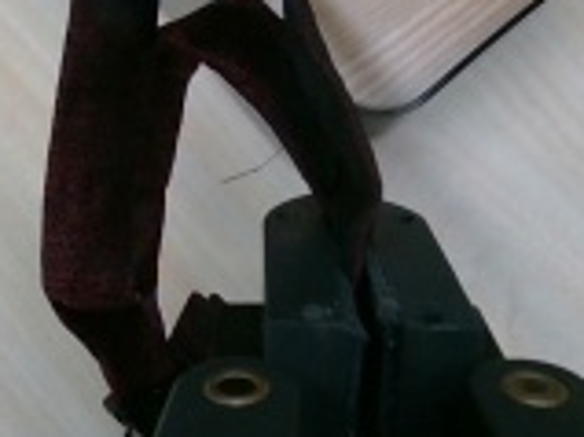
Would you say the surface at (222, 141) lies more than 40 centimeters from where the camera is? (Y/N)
N
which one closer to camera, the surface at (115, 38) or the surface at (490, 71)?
I'd say the surface at (115, 38).
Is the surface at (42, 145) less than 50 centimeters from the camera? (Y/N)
Y
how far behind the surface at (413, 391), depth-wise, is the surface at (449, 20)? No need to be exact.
Estimated 16 centimeters.
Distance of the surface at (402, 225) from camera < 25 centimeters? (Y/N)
Y
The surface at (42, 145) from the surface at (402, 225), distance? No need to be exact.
The distance is about 14 centimeters.
